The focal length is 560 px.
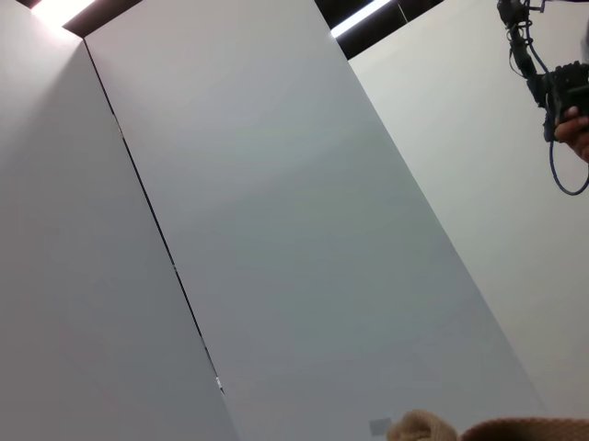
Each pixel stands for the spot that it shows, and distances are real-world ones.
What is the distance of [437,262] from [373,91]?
2239 mm

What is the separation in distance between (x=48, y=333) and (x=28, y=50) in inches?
19.49

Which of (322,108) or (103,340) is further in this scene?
(322,108)

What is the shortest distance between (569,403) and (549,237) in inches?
26.28

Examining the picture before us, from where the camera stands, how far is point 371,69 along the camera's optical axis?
2965 millimetres

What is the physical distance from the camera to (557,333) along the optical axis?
229.1 cm

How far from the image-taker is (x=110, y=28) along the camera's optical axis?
1.077 meters

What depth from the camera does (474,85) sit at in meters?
2.664

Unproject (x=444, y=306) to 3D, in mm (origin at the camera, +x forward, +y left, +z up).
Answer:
(803, -223, -119)

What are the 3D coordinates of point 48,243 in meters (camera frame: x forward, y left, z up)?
(0.713, 0.303, -0.025)

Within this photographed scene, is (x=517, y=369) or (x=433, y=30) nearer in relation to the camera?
(x=517, y=369)

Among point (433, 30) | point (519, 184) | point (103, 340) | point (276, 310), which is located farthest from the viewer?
point (433, 30)

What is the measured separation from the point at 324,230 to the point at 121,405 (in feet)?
1.262

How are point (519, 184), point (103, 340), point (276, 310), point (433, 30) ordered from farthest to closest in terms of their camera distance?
1. point (433, 30)
2. point (519, 184)
3. point (276, 310)
4. point (103, 340)

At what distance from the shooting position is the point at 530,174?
8.050 ft

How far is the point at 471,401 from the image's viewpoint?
2.545 feet

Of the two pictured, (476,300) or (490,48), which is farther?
(490,48)

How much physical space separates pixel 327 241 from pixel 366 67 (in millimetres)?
2302

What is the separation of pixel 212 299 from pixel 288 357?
0.536 ft

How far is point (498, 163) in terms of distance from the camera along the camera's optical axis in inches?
99.50

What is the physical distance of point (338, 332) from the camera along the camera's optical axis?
2.794 ft

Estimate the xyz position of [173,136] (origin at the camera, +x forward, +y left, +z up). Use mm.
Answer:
(998, 204, 154)

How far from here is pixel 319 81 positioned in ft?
2.989
